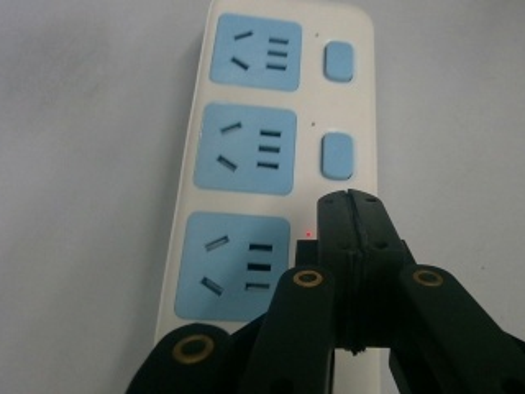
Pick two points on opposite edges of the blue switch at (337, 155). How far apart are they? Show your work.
Actual span ≈ 1.2 cm
Edges: (322, 155), (353, 155)
Apparent span = 353 - 322 = 31 px
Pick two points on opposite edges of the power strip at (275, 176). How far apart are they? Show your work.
Actual span ≈ 7.2 cm
Edges: (182, 161), (377, 193)
Apparent span = sqrt((377 - 182)^2 + (193 - 161)^2) = 198 px
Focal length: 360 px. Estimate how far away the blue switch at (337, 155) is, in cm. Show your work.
Distance from the camera = focal length * actual span / apparent span = 360 * 1.2 / 31 = 13.9 cm
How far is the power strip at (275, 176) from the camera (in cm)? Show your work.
Distance from the camera = focal length * actual span / apparent span = 360 * 7.2 / 198 = 13.1 cm
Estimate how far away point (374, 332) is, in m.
0.075
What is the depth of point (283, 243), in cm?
12.2
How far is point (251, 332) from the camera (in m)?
0.064
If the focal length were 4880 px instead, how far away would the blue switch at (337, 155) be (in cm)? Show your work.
Distance from the camera = focal length * actual span / apparent span = 4880 * 1.2 / 31 = 188.9 cm
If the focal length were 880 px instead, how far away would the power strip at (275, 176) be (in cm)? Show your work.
Distance from the camera = focal length * actual span / apparent span = 880 * 7.2 / 198 = 32.0 cm
